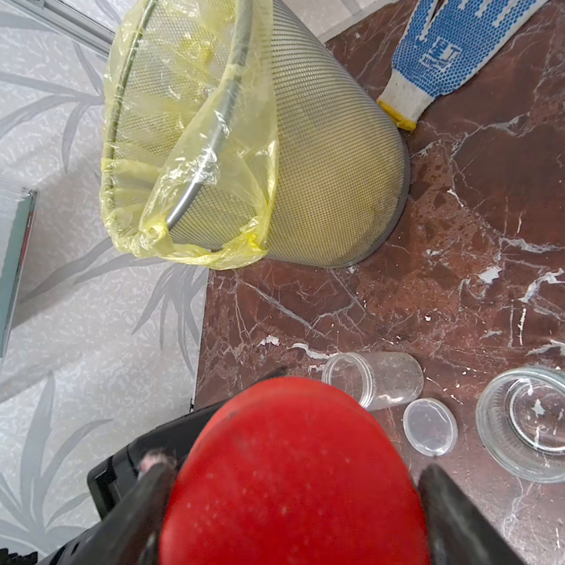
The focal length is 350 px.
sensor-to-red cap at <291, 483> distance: 72 millimetres
